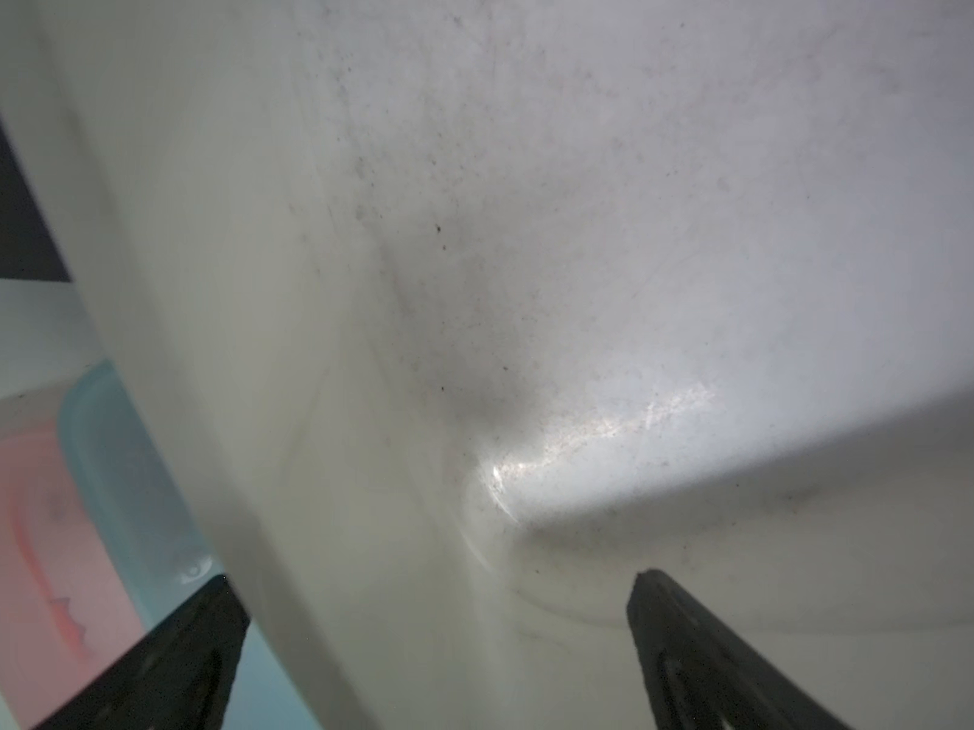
**If the gripper were to line up with the pink case at (2, 528), would it shift left or right?**
left

**Would the gripper still be short of the pink case at (2, 528) after advancing 1.4 cm in the direction it points?**
yes

